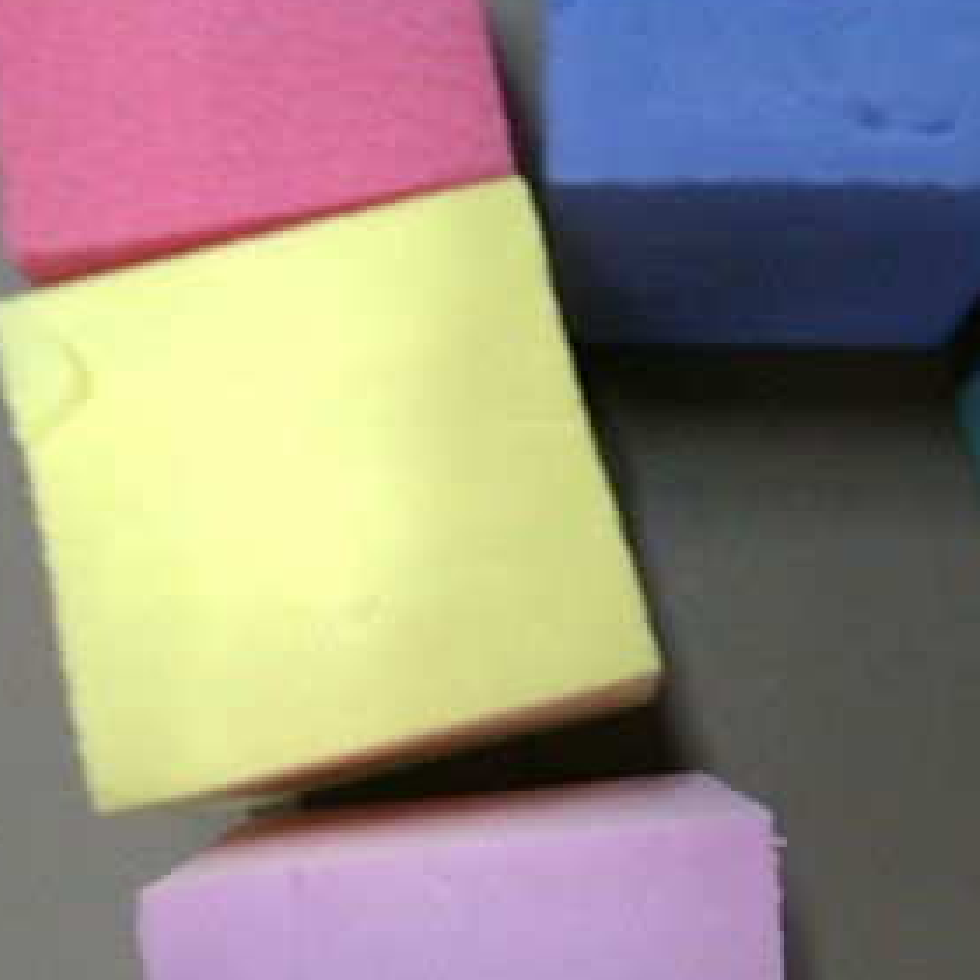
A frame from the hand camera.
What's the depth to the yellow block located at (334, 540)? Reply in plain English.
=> Relative to the camera, the yellow block located at (334, 540) sits at a depth of 0.149 m.
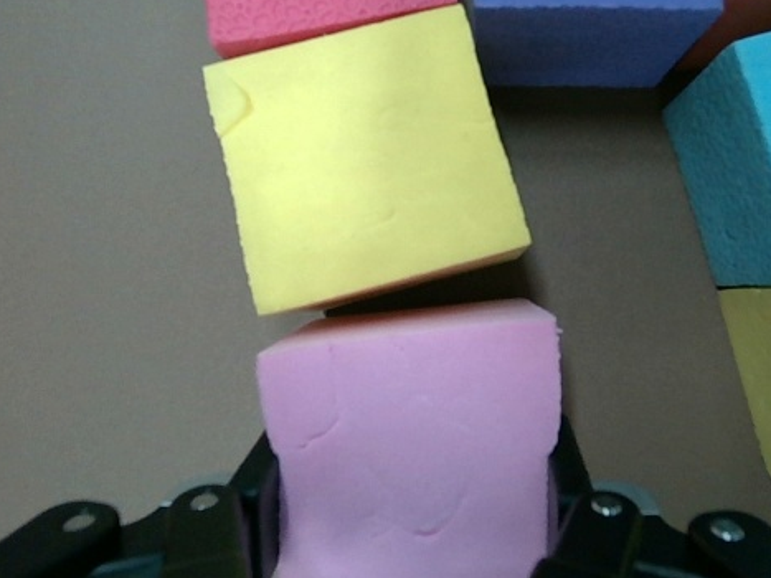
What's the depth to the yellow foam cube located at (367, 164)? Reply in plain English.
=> Relative to the camera, the yellow foam cube located at (367, 164) sits at a depth of 0.145 m.
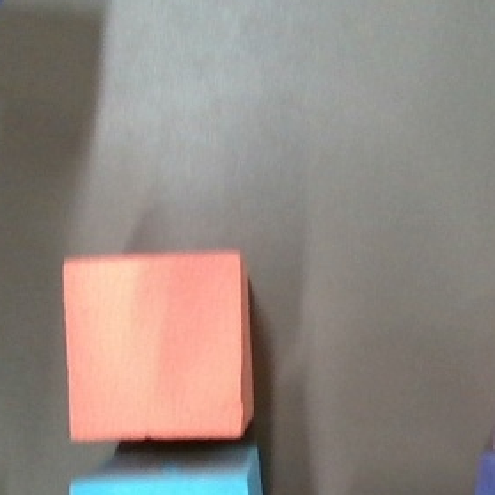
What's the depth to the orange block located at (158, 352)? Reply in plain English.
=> Relative to the camera, the orange block located at (158, 352) sits at a depth of 0.226 m.
